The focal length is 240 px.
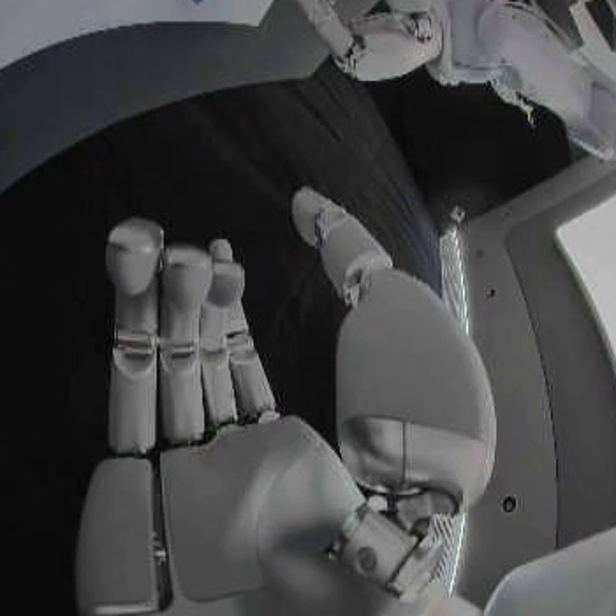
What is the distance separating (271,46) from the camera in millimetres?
337

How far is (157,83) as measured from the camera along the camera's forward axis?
20.5 centimetres

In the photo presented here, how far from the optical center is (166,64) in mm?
190

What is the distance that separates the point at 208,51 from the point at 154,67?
0.091m

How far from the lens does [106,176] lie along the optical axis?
20.1 centimetres

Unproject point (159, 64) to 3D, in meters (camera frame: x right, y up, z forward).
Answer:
(-0.171, 0.230, 0.182)

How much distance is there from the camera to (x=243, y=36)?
0.256 m

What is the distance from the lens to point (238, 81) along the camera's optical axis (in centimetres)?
36.4

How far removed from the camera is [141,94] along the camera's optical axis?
196 millimetres

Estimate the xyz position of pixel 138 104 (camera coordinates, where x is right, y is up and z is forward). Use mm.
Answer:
(-214, 208, 206)

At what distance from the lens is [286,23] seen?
11.74 inches

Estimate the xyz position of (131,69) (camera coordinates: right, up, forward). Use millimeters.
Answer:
(-186, 204, 153)

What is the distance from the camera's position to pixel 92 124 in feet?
0.527
